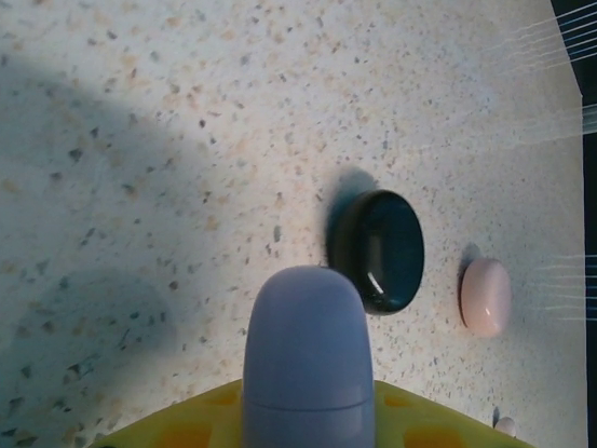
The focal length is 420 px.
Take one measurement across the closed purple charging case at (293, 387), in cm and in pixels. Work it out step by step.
Real span ≈ 2.0 cm
Opposite edges: (243, 387), (374, 387)
Span in the image = 374 − 243 = 131 px
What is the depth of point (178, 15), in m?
0.112
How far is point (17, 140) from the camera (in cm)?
8.3
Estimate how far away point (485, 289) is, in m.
0.246
